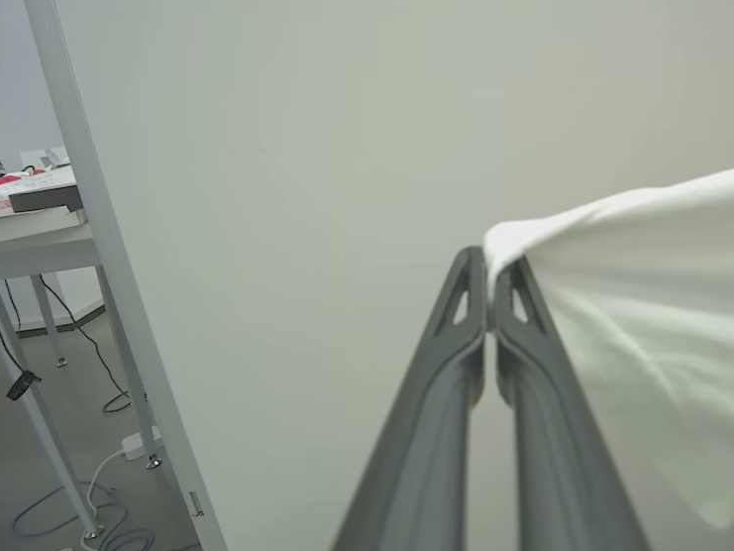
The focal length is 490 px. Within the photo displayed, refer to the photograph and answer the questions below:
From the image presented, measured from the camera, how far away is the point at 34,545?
130.1cm

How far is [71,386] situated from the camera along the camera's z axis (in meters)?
2.157

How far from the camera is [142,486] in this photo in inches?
56.43

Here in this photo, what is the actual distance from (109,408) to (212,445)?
5.039ft

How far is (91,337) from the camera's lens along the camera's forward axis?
264.6 cm

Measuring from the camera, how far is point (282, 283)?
49.7cm

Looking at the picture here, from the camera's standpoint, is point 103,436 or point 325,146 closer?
point 325,146

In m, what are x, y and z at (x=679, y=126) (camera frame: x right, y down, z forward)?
(0.277, -0.133, 0.377)

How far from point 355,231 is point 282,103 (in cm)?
12.8

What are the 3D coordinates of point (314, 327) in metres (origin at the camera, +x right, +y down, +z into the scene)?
(-0.049, 0.050, 0.508)

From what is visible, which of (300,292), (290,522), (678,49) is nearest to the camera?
(678,49)

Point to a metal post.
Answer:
[107, 264]

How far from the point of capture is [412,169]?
16.89 inches

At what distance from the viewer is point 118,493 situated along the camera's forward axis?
4.681 feet

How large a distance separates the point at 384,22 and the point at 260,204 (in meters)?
0.195

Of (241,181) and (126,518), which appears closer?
(241,181)

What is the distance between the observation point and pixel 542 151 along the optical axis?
0.404 metres

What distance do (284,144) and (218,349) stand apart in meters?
0.224
